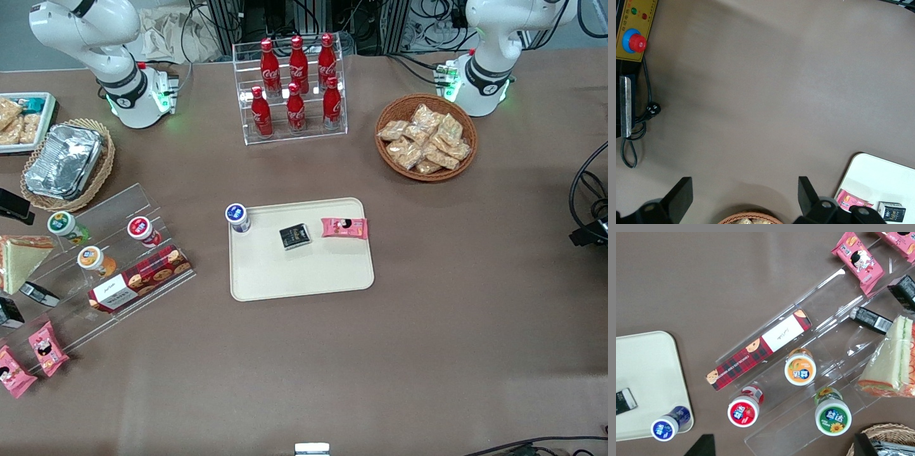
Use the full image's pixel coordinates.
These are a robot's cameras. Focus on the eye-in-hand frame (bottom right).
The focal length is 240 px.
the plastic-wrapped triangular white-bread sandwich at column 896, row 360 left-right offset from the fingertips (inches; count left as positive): -5.7
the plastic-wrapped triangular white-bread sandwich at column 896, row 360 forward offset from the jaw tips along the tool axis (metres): 0.191
